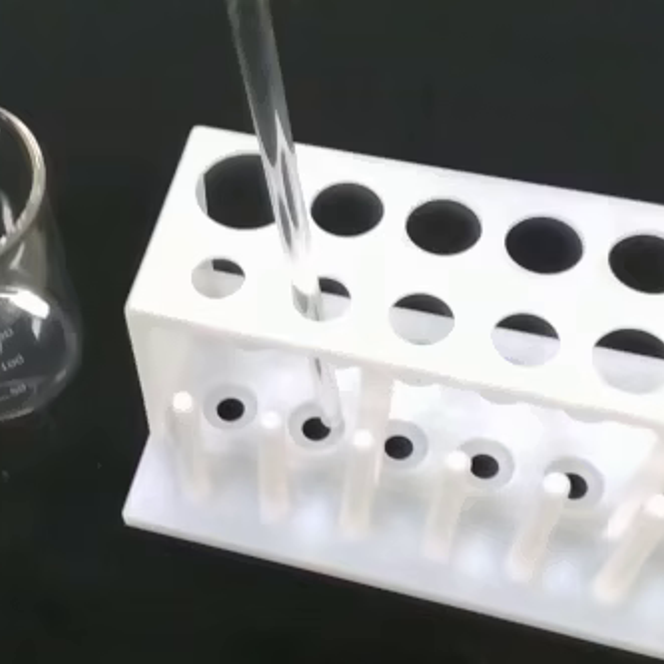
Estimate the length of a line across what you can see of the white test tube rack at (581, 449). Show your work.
True size: about 13.1 cm
Edges: (460, 605), (535, 187)
Size in pixels = sqrt((535 - 460)^2 + (605 - 187)^2) = 425 px
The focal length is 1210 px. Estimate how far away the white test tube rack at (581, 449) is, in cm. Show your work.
Distance = focal length * true size / size in pixels = 1210 * 13.1 / 425 = 37.3 cm
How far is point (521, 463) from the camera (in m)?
0.403
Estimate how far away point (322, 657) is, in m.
0.380
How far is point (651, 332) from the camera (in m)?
0.331
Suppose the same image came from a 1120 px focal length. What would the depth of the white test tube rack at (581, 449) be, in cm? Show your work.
Distance = focal length * true size / size in pixels = 1120 * 13.1 / 425 = 34.5 cm
